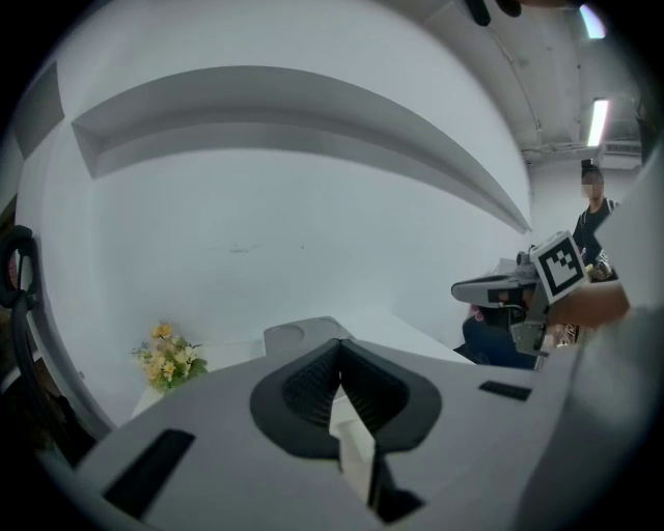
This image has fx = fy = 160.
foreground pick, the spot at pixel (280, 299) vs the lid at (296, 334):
The lid at (296, 334)
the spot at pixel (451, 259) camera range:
75.3 cm
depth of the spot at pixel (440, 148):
50.9 cm
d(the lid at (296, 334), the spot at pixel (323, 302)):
15.6 cm
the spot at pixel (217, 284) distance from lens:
36.5 cm
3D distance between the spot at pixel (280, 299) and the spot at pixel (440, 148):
86.8 cm
